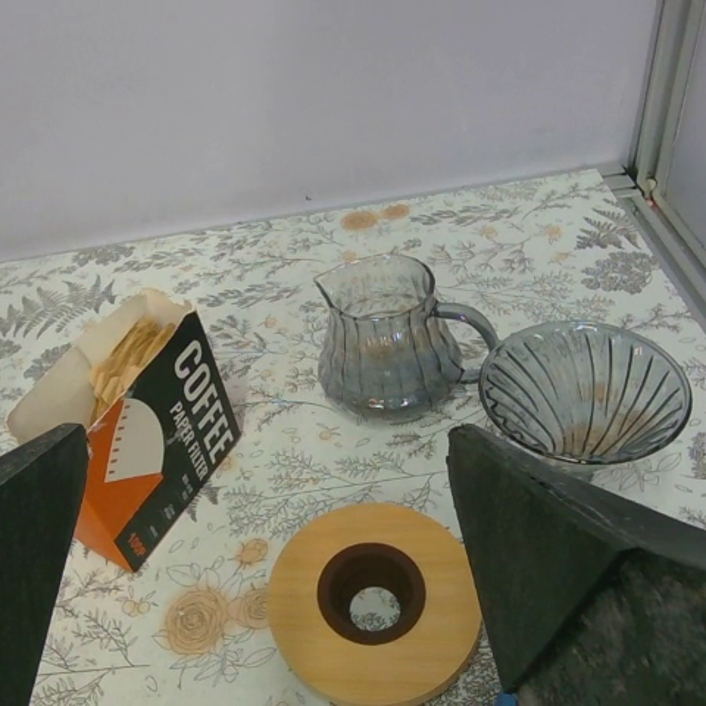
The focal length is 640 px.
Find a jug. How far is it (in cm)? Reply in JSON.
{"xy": [383, 346], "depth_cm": 44.1}
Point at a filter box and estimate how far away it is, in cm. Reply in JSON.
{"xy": [177, 441], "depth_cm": 42.9}
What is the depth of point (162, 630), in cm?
39.5
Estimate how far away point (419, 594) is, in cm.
35.1
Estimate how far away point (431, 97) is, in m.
0.652
